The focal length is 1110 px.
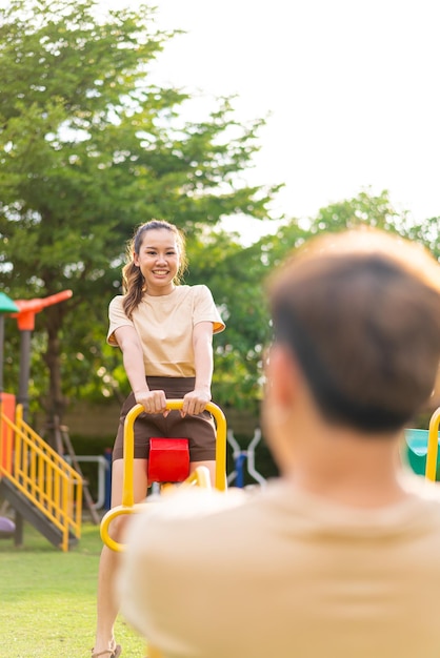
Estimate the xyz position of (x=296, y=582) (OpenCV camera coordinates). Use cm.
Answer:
(8, 26, 113)

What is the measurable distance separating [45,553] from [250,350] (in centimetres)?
679

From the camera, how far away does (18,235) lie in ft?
47.0

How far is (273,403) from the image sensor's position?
118cm

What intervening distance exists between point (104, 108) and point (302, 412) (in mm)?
14678

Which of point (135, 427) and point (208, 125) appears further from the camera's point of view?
point (208, 125)

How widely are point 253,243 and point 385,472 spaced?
14399 mm

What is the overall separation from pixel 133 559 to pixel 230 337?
13.8 m

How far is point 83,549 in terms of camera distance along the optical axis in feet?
32.7

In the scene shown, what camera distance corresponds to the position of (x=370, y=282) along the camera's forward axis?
3.70ft

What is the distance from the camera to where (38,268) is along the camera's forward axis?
14.3 metres

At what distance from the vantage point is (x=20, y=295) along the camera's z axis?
48.0 feet

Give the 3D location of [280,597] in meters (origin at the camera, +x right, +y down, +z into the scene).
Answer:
(0.06, 0.28, 1.14)

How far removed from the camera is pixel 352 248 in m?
1.19

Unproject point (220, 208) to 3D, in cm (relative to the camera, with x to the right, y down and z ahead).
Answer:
(1, -162, 1495)

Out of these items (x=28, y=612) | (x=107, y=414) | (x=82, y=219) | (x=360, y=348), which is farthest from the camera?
(x=107, y=414)

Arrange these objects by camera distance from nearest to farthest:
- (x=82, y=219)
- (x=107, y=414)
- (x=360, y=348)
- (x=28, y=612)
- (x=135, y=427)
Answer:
(x=360, y=348), (x=135, y=427), (x=28, y=612), (x=82, y=219), (x=107, y=414)

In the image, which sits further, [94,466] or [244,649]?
[94,466]

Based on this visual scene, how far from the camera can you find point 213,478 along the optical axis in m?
3.95

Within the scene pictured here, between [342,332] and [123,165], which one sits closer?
[342,332]

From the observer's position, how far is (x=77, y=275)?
49.5 ft

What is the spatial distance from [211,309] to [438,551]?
108 inches

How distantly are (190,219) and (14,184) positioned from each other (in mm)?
2345
